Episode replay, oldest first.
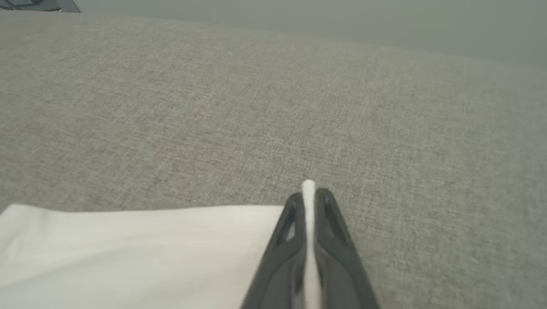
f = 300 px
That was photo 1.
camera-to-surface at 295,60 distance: 0.151 m.
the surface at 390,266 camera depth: 0.078 m.
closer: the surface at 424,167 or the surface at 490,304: The surface at 490,304.
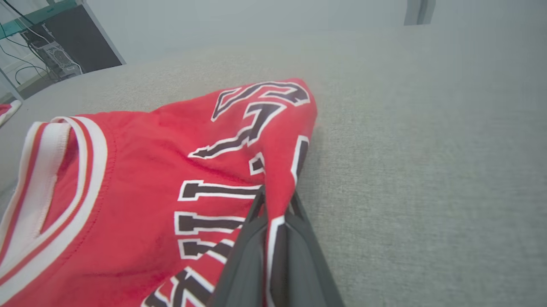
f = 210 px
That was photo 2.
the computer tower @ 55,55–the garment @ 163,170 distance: 1.392 m.
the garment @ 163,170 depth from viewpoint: 0.129 m.
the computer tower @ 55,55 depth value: 0.954 m.
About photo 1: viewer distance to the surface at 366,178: 0.098 m.
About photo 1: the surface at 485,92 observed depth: 0.115 m.
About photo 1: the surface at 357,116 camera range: 0.118 m.
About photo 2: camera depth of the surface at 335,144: 0.156 m.
